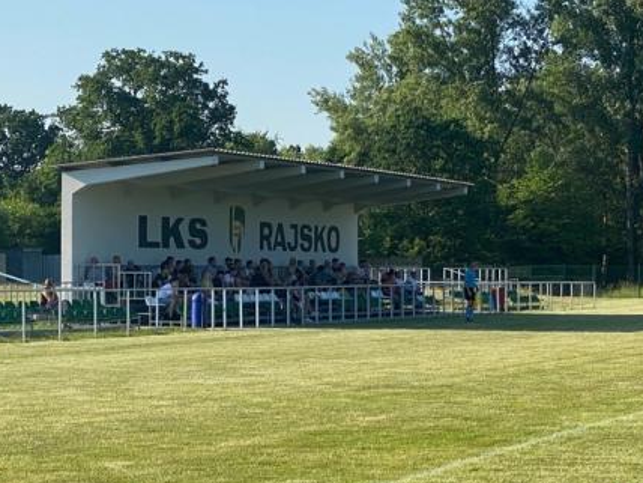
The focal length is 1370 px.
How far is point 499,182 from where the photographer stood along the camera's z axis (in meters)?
77.4

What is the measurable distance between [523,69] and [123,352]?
197ft

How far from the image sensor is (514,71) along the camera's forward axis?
258 feet

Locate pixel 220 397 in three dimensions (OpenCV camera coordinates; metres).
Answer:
(-1.03, 1.59, 13.97)

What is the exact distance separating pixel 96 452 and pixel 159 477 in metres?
1.30

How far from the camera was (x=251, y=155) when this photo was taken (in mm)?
32487

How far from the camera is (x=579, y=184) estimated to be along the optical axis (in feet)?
243

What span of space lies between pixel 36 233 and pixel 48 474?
70.0 m

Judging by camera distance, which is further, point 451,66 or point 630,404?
point 451,66

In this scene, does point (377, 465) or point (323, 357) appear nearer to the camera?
point (377, 465)

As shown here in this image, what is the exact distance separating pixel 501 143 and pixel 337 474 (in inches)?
2721

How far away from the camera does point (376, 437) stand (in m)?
10.9

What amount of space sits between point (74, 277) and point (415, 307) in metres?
9.46

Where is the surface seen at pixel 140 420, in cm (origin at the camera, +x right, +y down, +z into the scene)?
(-159, 157, 1203)

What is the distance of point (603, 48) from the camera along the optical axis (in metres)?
72.7

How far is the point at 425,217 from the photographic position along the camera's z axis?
2638 inches

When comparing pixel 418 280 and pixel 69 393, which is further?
pixel 418 280

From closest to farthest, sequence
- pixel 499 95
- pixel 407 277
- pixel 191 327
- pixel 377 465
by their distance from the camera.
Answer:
pixel 377 465
pixel 191 327
pixel 407 277
pixel 499 95

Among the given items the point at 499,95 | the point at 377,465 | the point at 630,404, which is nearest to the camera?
the point at 377,465

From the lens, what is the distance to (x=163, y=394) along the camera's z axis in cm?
1432

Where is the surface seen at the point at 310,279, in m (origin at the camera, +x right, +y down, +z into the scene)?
(-0.29, 0.98, 35.71)

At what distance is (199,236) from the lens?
3759 cm

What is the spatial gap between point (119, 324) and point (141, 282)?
514 centimetres
